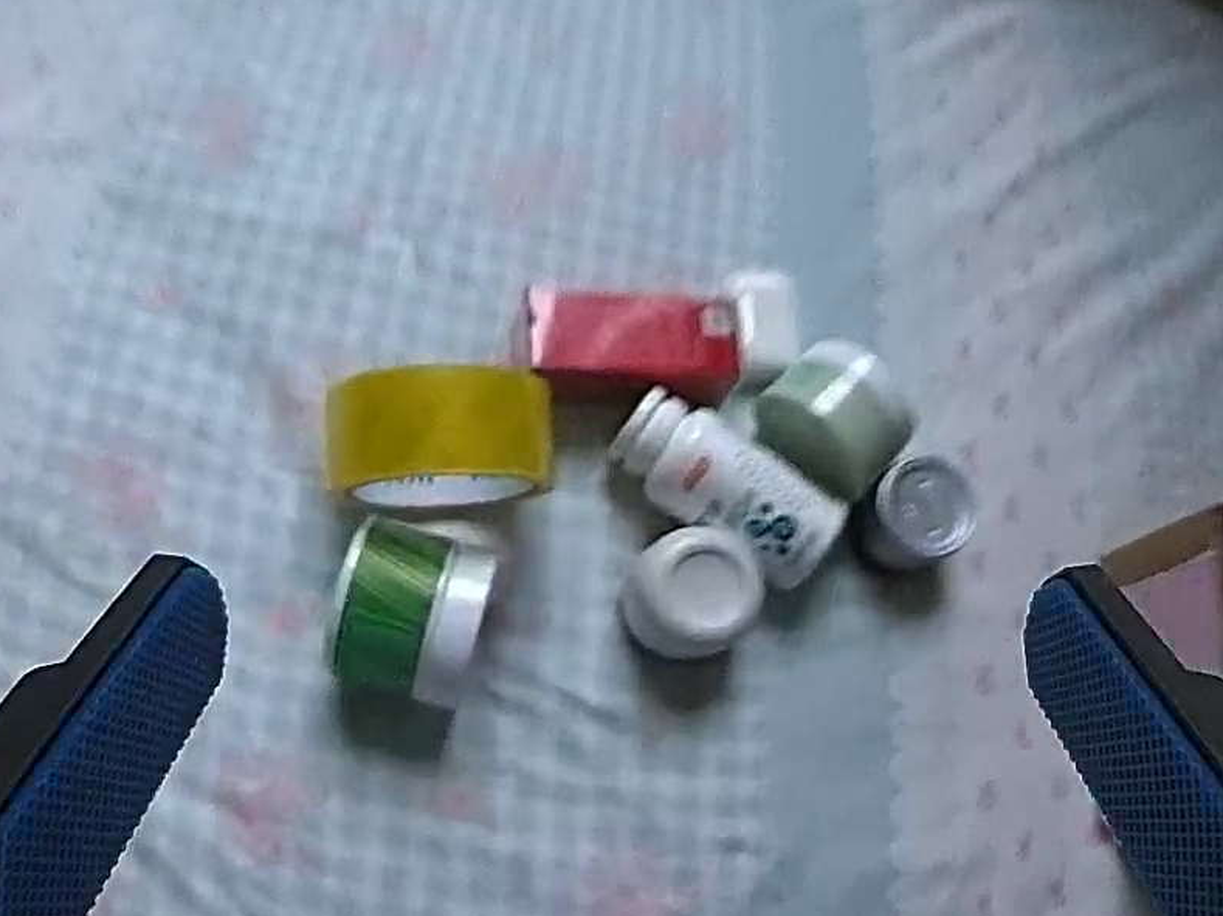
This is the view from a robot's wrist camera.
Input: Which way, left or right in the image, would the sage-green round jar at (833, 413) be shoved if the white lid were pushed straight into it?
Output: right
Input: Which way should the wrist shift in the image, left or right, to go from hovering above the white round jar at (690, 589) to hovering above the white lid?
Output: left
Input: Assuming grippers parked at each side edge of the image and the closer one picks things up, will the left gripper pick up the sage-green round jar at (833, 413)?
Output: no
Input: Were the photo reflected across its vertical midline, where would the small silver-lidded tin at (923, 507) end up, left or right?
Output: left
